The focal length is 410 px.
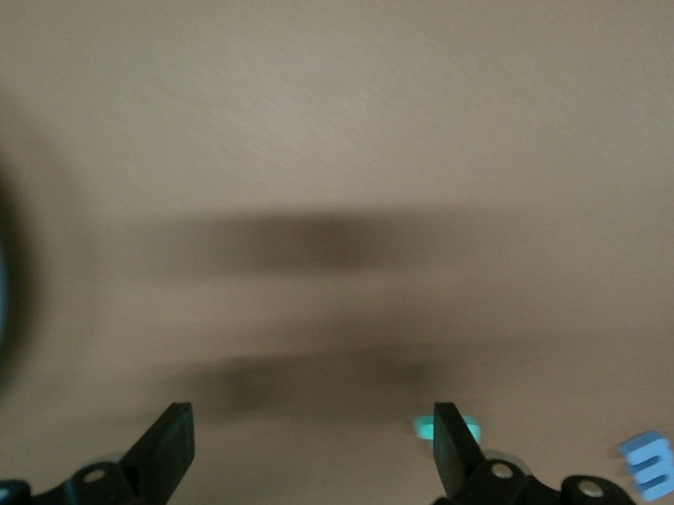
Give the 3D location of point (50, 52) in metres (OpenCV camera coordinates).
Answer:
(-0.122, -0.086, 0.171)

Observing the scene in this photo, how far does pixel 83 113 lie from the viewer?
0.176 meters

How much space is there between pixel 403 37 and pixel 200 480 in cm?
24.2

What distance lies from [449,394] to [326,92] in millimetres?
164

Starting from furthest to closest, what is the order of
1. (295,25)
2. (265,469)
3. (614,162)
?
(265,469) → (614,162) → (295,25)

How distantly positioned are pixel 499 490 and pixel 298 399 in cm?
13.0

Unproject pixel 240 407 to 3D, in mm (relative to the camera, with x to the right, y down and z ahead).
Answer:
(-51, 78, 209)

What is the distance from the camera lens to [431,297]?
0.671 ft

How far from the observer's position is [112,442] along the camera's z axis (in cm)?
20.8

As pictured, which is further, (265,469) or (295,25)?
(265,469)

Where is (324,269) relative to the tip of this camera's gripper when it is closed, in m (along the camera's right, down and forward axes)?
(0.003, -0.056, 0.034)

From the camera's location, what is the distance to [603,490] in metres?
0.093

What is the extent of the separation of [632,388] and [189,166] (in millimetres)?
260

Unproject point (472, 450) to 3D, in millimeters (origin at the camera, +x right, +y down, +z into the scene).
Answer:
(38, 55, 116)

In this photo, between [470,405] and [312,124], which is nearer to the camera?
[312,124]

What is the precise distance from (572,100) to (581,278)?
0.088 metres

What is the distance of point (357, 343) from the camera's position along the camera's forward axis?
0.678 ft

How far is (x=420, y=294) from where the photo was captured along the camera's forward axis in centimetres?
20.4

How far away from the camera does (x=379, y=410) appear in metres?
0.215

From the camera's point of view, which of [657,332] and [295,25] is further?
[657,332]

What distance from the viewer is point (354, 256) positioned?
198 millimetres

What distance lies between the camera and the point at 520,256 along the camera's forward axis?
204mm

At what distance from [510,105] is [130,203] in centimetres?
18.1

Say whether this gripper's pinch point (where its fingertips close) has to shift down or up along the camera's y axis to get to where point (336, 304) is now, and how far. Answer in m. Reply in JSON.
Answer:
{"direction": "up", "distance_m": 0.039}

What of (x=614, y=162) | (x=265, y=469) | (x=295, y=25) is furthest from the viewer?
(x=265, y=469)

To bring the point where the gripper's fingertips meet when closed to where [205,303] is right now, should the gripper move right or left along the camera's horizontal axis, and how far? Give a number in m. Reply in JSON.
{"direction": "left", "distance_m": 0.055}

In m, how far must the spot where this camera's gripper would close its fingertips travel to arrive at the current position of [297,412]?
0.053
